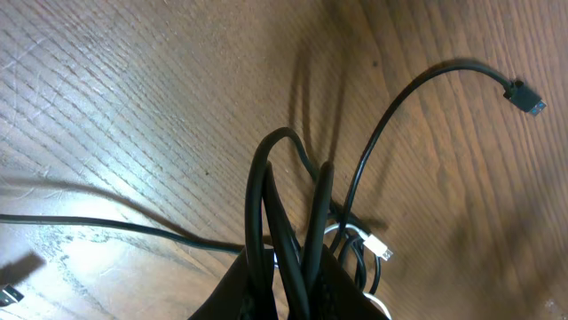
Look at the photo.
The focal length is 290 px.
What left/right and up/down correction puts the black USB plug at [521, 96] dead ahead of the jaws? Answer in a sentence. Answer: It needs 188mm right and 18mm up.
From where this photo was taken, how far away is the black USB plug at [521, 96]? Tell me briefly. Answer: 227mm or so.
